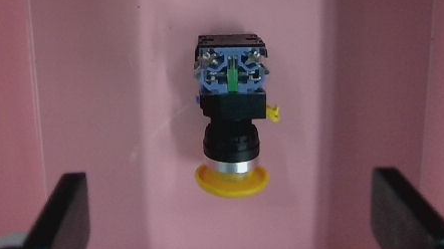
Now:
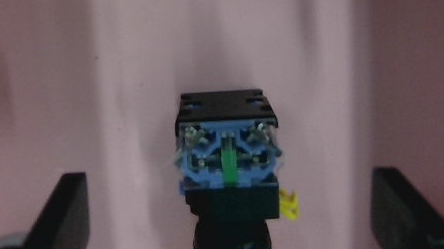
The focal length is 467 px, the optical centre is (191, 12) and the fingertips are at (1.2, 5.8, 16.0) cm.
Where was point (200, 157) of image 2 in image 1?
[212, 73]
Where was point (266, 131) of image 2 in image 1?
[259, 58]
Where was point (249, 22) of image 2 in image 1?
out of view
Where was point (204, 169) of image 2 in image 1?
[214, 81]
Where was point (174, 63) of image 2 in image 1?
[194, 14]
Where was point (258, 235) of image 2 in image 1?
[250, 131]
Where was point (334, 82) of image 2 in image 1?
[308, 31]
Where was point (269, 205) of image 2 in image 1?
[259, 108]
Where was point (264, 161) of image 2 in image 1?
[257, 77]
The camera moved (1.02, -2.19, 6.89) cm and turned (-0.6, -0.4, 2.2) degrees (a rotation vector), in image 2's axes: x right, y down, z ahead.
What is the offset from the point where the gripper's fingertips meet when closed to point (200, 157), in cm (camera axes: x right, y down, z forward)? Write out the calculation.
Same point in image 1: (212, 73)
Lens distortion: small
With the camera's turn undone = (212, 73) rotated by (0.6, 0.4, -2.2) degrees = (217, 67)
Parallax in y = 67 − 157 = -90 px
Pixels from centre = 67 − 12 = 55 px
Depth = (focal length × move down − pixels from centre × move ahead) / parallax = (467 × (-2.19) − 55 × 6.89) / (-90) = (-1022.73 − 378.95) / (-90) = -1401.68 / (-90) = 15.6 cm
Right of the camera = (x − centre x) × depth / focal length = (200 − 191) × 15.6 / 467 = 0.3 cm
Down from the camera = (y − centre y) × depth / focal length = (157 − 12) × 15.6 / 467 = 4.8 cm
Offset = (right, down, depth) − fingertips = (0.3, 4.8, 15.6) − (1.2, 5.8, 16.0) = (-0.9, -1.0, -0.4) cm
Between the fingers? yes
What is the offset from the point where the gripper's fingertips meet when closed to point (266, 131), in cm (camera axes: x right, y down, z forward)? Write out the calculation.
Same point in image 1: (259, 58)
Lens distortion: small
With the camera's turn undone = (259, 58) rotated by (0.6, 0.4, -2.2) degrees = (264, 50)
Parallax in y = 50 − 131 = -81 px
Pixels from centre = 50 − 12 = 38 px
Depth = (focal length × move down − pixels from centre × move ahead) / parallax = (467 × (-2.19) − 38 × 6.89) / (-81) = (-1022.73 − 261.82) / (-81) = -1284.55 / (-81) = 15.9 cm
Right of the camera = (x − centre x) × depth / focal length = (266 − 191) × 15.9 / 467 = 2.6 cm
Down from the camera = (y − centre y) × depth / focal length = (131 − 12) × 15.9 / 467 = 4.1 cm
Offset = (right, down, depth) − fingertips = (2.6, 4.1, 15.9) − (1.2, 5.8, 16.0) = (1.4, -1.7, -0.1) cm
Between the fingers? maybe
